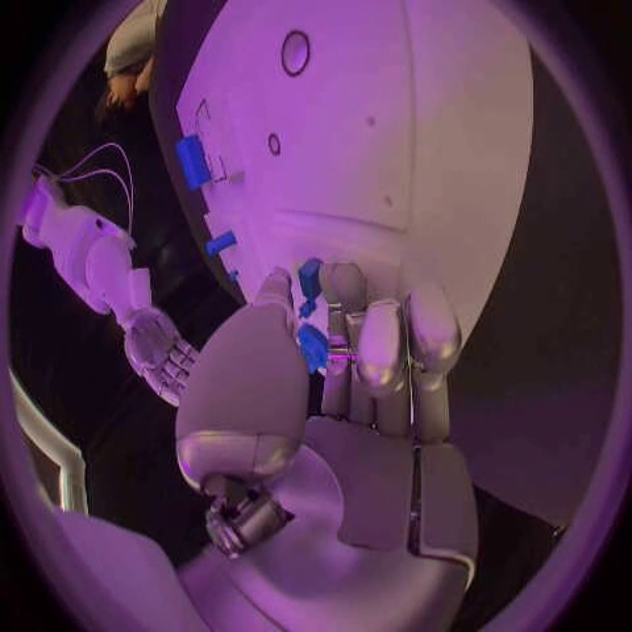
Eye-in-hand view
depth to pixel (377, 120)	6.2 centimeters
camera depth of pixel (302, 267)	12.8 centimeters
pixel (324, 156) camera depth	8.8 centimeters
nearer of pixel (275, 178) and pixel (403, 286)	Pixel (403, 286)
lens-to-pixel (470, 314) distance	8.0 centimeters
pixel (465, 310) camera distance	8.2 centimeters
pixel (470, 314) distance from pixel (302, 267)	11.4 centimeters
